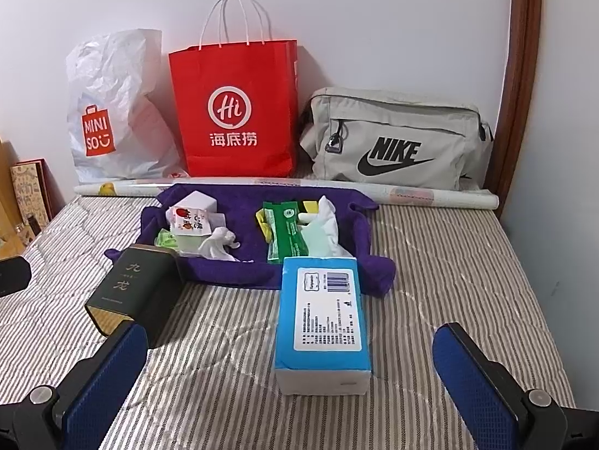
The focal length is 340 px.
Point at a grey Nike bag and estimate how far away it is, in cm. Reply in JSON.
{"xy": [361, 136], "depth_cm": 58.7}
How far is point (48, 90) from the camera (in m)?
0.694
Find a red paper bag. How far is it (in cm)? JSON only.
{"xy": [236, 100], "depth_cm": 59.1}
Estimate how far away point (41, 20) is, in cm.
57.6
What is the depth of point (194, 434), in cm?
27.6
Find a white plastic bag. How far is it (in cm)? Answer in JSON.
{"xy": [120, 136], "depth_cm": 58.2}
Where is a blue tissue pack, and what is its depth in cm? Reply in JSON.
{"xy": [321, 347], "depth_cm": 29.7}
